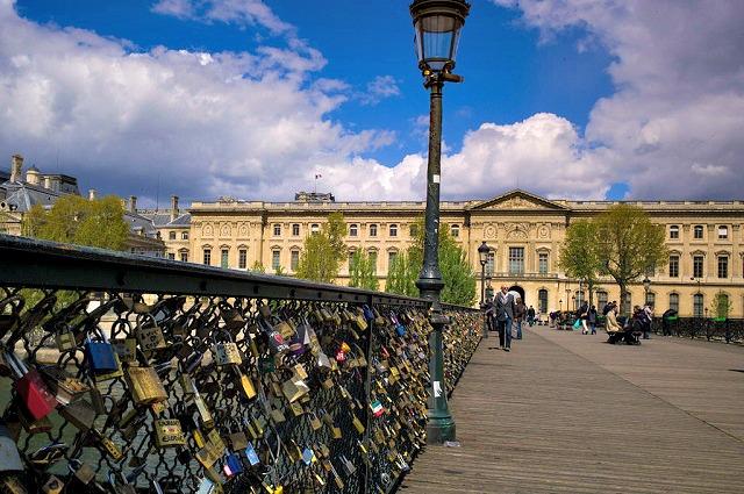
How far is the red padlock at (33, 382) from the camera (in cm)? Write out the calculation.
Endpoints: (5, 352), (48, 415)
Physical size ≈ 13.4 cm
Apparent size = √((48 − 5)² + (415 − 352)²) = 76 px
Focal length ≈ 680 px
Depth = focal length × physical size / apparent size = 680 × 13.4 / 76 = 119.9 cm
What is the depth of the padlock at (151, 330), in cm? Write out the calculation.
Endpoints: (145, 315), (156, 350)
Physical size ≈ 8.8 cm
Apparent size = √((156 − 145)² + (350 − 315)²) = 37 px
Depth = focal length × physical size / apparent size = 680 × 8.8 / 37 = 161.7 cm
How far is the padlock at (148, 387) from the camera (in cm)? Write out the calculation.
Endpoints: (128, 385), (163, 386)
Physical size ≈ 7.8 cm
Apparent size = √((163 − 128)² + (386 − 385)²) = 35 px
Depth = focal length × physical size / apparent size = 680 × 7.8 / 35 = 151.5 cm
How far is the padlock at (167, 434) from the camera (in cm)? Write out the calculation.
Endpoints: (154, 433), (184, 433)
Physical size ≈ 7.1 cm
Apparent size = 184 − 154 = 30 px
Depth = focal length × physical size / apparent size = 680 × 7.1 / 30 = 160.9 cm
